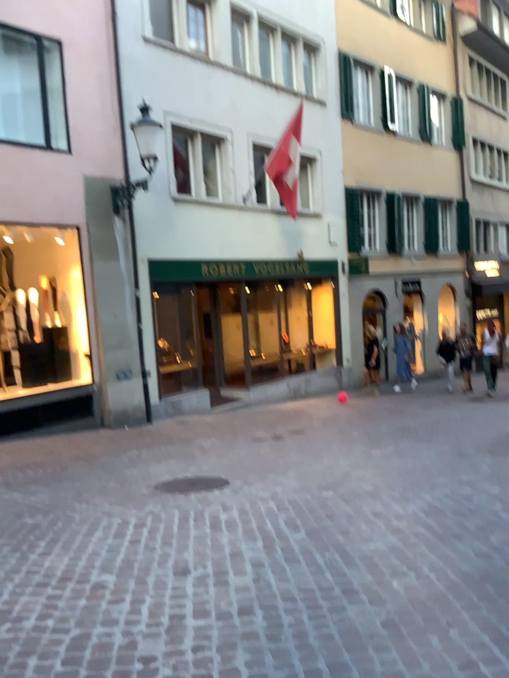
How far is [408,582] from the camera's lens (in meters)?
2.91

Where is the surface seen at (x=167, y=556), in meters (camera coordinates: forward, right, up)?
(3.38, -0.51, -1.34)

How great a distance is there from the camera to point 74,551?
351cm

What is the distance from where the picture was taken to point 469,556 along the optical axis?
3.21 m

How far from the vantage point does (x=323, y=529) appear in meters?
3.75

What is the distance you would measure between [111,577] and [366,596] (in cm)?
136

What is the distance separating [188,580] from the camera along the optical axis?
3.03 meters

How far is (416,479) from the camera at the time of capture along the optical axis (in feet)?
15.8

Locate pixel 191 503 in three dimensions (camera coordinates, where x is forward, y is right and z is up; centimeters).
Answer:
(445, -49, -135)

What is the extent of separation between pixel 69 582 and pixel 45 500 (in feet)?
5.61

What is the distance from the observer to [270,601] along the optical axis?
9.04 ft

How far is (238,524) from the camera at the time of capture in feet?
12.9

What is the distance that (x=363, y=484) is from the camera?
15.6ft

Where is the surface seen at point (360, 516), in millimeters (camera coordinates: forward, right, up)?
(3996, 755, -1304)
